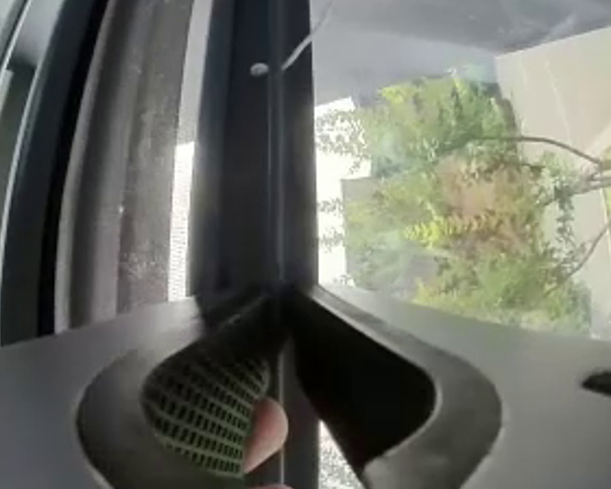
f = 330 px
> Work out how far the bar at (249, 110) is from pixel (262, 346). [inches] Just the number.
3.3
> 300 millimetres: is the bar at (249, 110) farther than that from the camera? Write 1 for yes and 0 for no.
0
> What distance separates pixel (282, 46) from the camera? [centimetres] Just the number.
11.5
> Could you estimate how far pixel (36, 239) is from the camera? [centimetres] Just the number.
21.8
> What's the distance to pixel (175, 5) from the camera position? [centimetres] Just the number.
27.7
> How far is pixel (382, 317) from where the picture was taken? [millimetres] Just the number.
91
